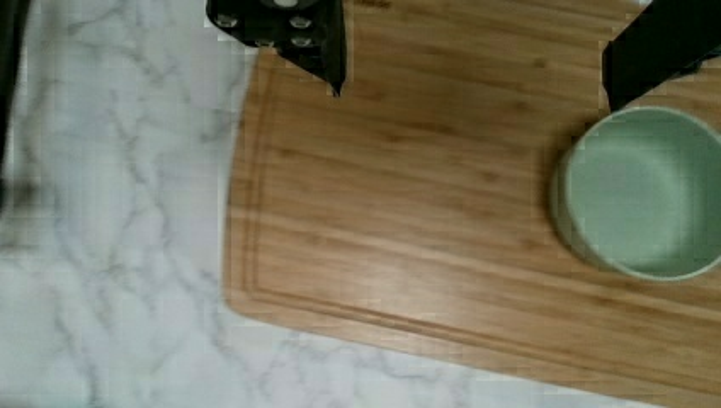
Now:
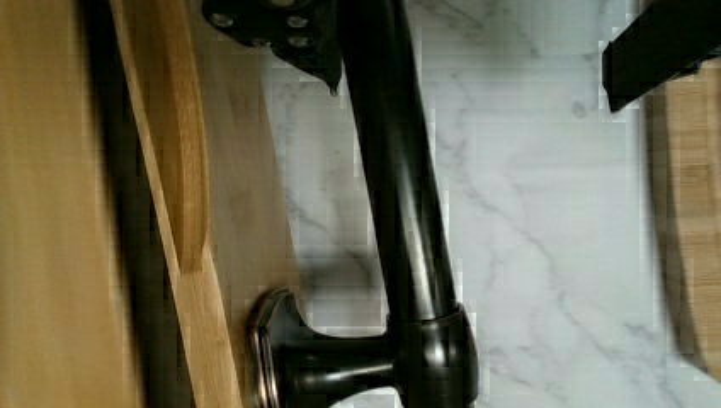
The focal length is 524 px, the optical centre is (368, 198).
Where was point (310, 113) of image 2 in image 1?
[52, 100]
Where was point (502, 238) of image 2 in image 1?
[142, 200]
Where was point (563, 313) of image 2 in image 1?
[165, 253]
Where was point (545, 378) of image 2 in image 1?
[143, 292]
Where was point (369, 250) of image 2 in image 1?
[61, 188]
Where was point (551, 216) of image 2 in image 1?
[174, 193]
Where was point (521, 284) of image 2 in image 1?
[145, 230]
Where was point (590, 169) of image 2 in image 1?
[203, 171]
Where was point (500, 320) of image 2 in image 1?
[127, 249]
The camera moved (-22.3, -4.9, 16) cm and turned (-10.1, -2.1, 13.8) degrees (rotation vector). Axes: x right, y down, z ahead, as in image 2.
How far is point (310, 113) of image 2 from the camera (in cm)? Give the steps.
Same point in image 1: (52, 100)
Lens distortion: small
Without the rotation = (52, 100) rotated by (10.1, 2.1, -13.8) degrees = (41, 83)
Shift in x = 41 - 310 = -269 px
Pixels from centre = 41 - 368 = -327 px
Depth = (focal length * move right - pixels from centre * move ahead) / shift = (524 * (-22.3) - (-327) * 16) / (-269) = (-11685.2 - (-5232)) / (-269) = -6453.2 / (-269) = 24.0 cm
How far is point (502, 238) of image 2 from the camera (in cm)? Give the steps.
Same point in image 1: (142, 200)
Lens distortion: small
Without the rotation = (142, 200) rotated by (10.1, 2.1, -13.8) degrees = (159, 160)
Shift in x = 159 - 502 = -343 px
Pixels from centre = 159 - 368 = -209 px
Depth = (focal length * move right - pixels from centre * move ahead) / shift = (524 * (-22.3) - (-209) * 16) / (-343) = (-11685.2 - (-3344)) / (-343) = -8341.2 / (-343) = 24.3 cm
